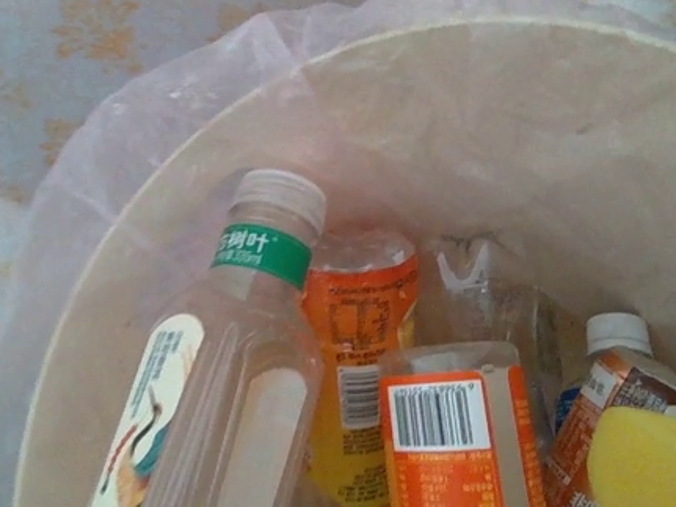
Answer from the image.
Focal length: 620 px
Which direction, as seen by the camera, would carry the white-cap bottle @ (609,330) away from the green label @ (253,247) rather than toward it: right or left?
right
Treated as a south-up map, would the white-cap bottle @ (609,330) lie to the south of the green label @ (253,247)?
no
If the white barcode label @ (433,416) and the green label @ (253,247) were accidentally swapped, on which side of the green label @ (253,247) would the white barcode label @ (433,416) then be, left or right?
left
